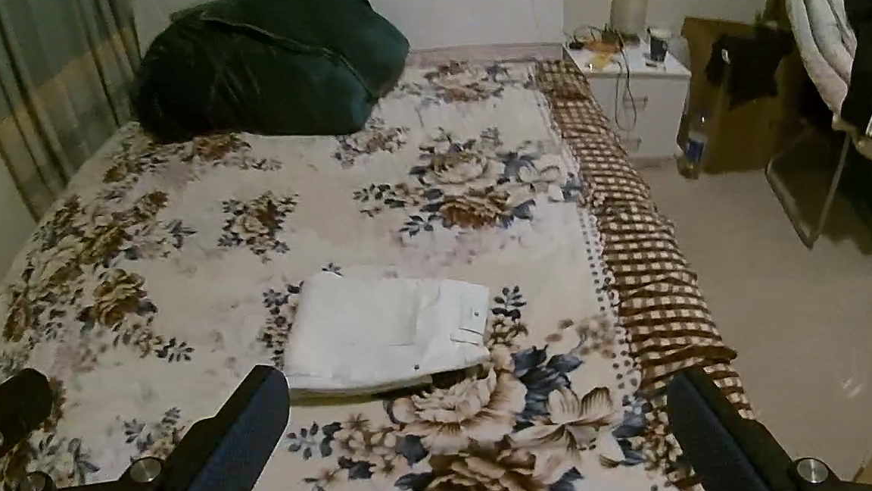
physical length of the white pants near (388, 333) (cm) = 30
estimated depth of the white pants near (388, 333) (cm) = 66
